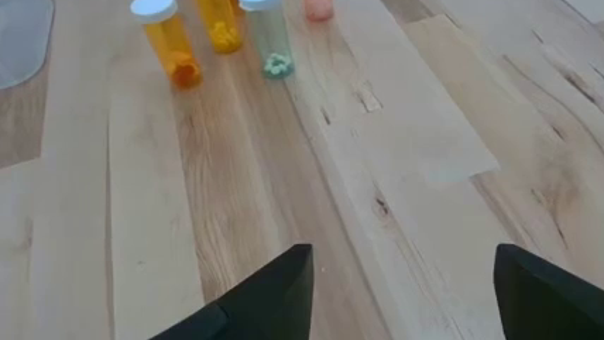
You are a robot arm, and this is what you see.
Give the depth of the spot at 497,220 relative to the camera. 234 millimeters.
If I'm looking through this camera, how far away is the spot at 414,264? 226 millimeters.
From where this photo was taken, how far away is the spot at 541,123? 271 millimeters.
Tell me if the spot at 48,243 is beyond 100 millimeters from the camera. Yep.
Find out if the spot at 412,315 is farther than 130 millimeters from the camera Yep.
